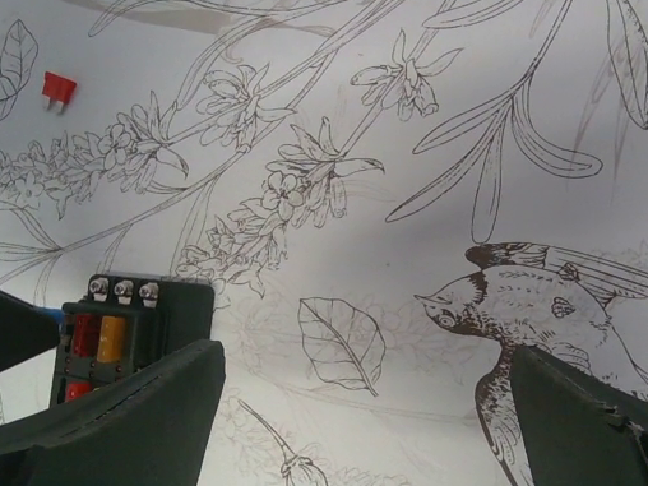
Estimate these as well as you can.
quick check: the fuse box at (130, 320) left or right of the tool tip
For alignment with the fuse box at (130, 320), the direction of travel is left.
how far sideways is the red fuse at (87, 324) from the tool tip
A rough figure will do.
I need to move sideways to line up with the red fuse at (87, 324), and the move is 12 centimeters to the left.
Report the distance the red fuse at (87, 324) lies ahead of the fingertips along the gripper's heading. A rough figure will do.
Along the gripper's pointing direction, the red fuse at (87, 324) lies ahead of the fingertips by 5 centimeters.
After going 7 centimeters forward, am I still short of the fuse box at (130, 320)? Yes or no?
no
